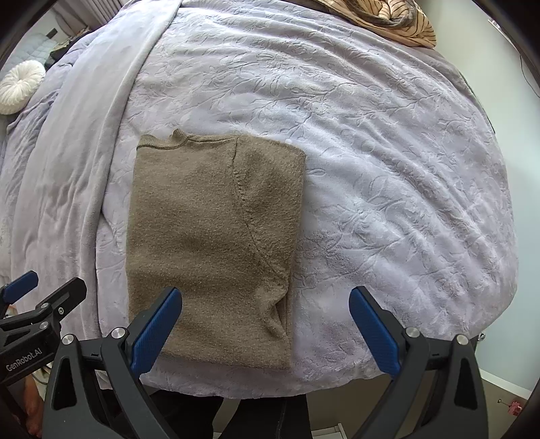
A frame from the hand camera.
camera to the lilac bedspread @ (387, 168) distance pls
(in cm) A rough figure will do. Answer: About 24 cm from the camera.
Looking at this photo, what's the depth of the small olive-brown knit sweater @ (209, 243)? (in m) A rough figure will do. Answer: That's 0.20 m.
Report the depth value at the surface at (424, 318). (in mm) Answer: Roughly 180 mm from the viewpoint.
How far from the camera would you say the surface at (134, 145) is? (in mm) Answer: It's about 262 mm away.
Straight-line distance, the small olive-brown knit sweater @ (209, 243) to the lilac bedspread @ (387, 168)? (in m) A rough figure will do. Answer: Around 0.24 m.
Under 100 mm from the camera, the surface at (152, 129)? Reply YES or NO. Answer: NO
